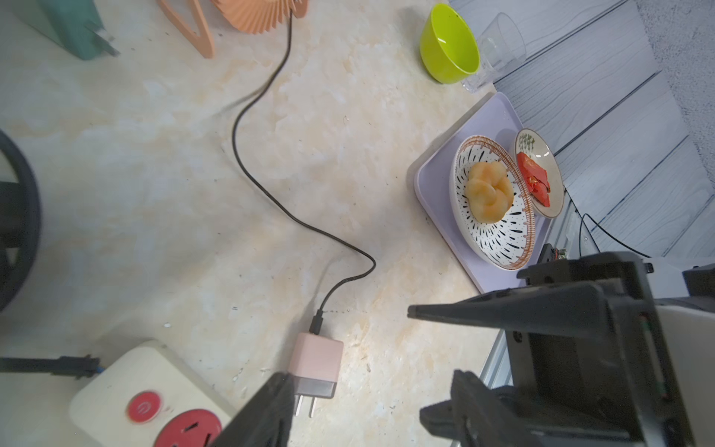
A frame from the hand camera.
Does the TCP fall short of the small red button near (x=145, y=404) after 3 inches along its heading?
no
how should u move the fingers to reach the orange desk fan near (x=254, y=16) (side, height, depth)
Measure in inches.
left by 3.9 inches; up by 5.9 inches; forward by 8.7 inches
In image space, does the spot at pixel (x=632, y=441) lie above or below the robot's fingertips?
below
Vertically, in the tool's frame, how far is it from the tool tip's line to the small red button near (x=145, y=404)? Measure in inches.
down by 2.6 inches
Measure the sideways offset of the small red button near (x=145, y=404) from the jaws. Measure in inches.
left by 5.2 inches
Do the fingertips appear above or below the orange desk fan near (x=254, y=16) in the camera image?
below
